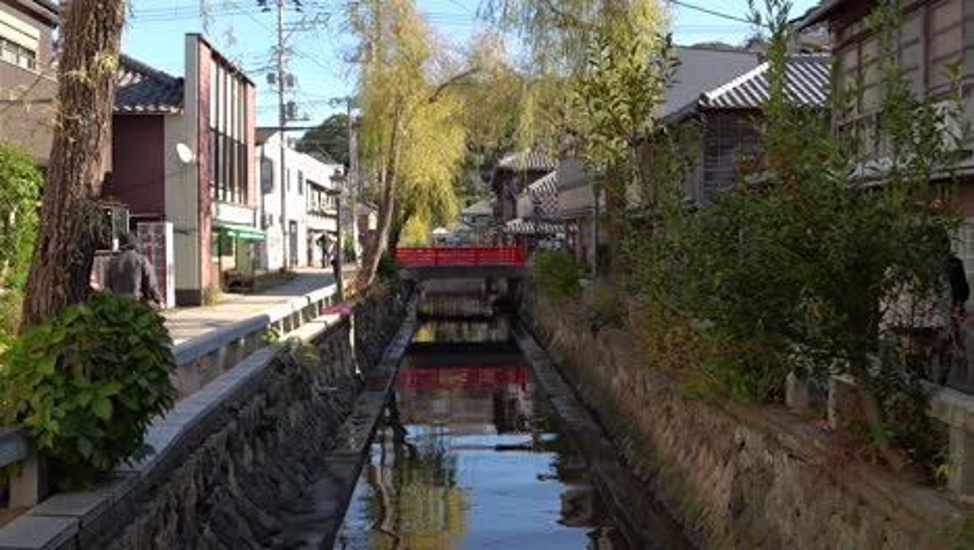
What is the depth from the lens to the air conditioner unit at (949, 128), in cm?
638.5
